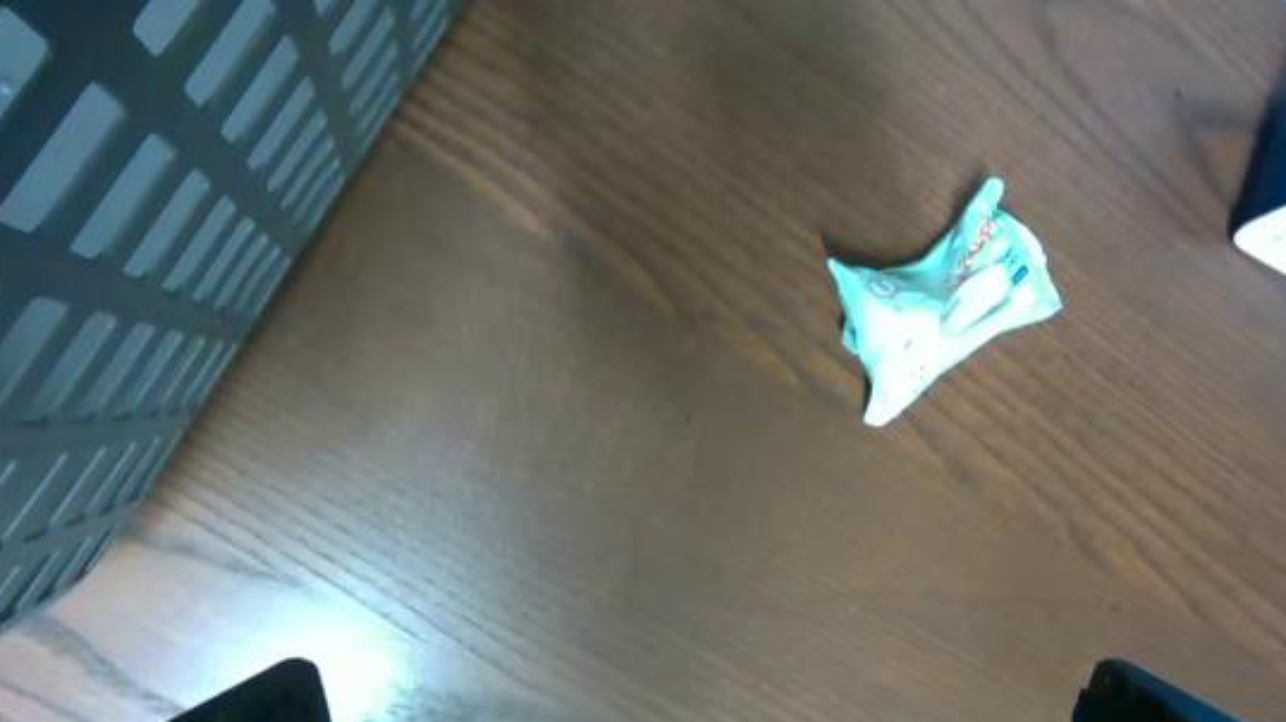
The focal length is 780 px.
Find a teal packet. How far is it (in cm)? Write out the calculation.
Pixel: (933, 307)
Endpoints: (846, 347), (1040, 248)
Size in the image = √((1040 − 846)² + (347 − 248)²) = 218 px
Actual size ≈ 10.5 cm
Distance = focal length × actual size / size in the image = 780 × 10.5 / 218 = 37.6 cm
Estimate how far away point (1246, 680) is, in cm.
44.3
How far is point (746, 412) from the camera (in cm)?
37.4
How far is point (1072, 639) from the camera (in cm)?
41.6
